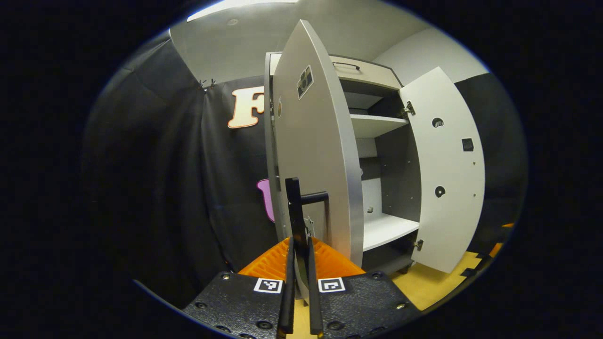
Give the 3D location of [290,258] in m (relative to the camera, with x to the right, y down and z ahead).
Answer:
(-0.008, 0.074, 0.095)

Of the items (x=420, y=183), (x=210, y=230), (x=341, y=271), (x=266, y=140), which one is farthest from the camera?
(x=210, y=230)

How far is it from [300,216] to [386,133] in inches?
25.54

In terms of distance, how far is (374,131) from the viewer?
0.560 metres

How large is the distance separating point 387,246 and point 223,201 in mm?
921

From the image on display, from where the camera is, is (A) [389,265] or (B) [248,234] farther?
(B) [248,234]

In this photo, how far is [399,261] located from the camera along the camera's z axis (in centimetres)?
46.4

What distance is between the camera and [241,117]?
69.9 centimetres

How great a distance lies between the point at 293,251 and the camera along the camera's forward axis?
0.108m

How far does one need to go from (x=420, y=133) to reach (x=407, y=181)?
23.0cm

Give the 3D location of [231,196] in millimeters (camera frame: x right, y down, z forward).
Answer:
(-349, 141, 693)

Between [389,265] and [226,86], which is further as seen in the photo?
[226,86]

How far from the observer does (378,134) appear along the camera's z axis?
60.6 cm

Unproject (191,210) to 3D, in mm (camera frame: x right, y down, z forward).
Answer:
(-481, 195, 518)

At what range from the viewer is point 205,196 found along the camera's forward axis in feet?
2.183

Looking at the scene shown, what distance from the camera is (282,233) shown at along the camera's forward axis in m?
0.310

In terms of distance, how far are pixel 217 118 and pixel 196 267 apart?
84.2 centimetres

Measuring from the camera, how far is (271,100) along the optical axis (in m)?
0.333

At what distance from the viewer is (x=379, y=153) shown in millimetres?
661

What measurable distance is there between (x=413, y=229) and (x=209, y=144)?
3.356ft

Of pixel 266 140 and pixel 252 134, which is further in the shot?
pixel 252 134

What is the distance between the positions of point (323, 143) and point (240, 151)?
662 millimetres

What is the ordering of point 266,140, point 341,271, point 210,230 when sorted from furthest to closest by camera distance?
1. point 210,230
2. point 266,140
3. point 341,271
